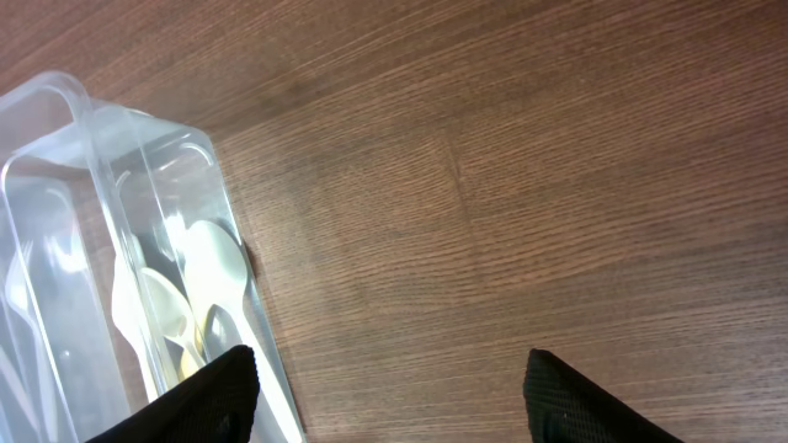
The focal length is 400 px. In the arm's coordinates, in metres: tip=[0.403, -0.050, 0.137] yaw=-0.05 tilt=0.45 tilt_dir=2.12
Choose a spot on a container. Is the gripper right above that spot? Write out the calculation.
Container: at (111, 179)
Where the gripper would land: (457, 265)
Offset right in the image ≈ -0.268 m
Offset up in the image ≈ 0.052 m
Image right, in the arm's axes = (cos(yaw), sin(yaw)) = (cos(-0.05), sin(-0.05)) = (0.999, -0.050)
Image up, in the arm's axes = (-sin(yaw), cos(yaw)) = (0.050, 0.999)
Move = offset right · image right + offset up · image up = -0.268 · (0.999, -0.050) + 0.052 · (0.050, 0.999) = (-0.265, 0.065) m
Goal = tip + move = (0.403, -0.050) + (-0.265, 0.065) = (0.138, 0.015) m
Length of the move = √((-0.265)² + 0.065²) = 0.273 m
Lined up (within 0.02 m)? 0.273 ≥ 0.02, so no
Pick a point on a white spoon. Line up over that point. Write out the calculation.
White spoon: at (174, 311)
Where the gripper would land: (457, 265)
Offset right in the image ≈ -0.200 m
Offset up in the image ≈ -0.044 m
Image right, in the arm's axes = (cos(yaw), sin(yaw)) = (cos(-0.05), sin(-0.05)) = (0.999, -0.050)
Image up, in the arm's axes = (-sin(yaw), cos(yaw)) = (0.050, 0.999)
Move = offset right · image right + offset up · image up = -0.200 · (0.999, -0.050) + (-0.044) · (0.050, 0.999) = (-0.202, -0.034) m
Goal = tip + move = (0.403, -0.050) + (-0.202, -0.034) = (0.201, -0.084) m
Length of the move = √((-0.202)² + (-0.034)²) = 0.205 m
Lined up before the move (within 0.02 m)? 0.205 ≥ 0.02, so no
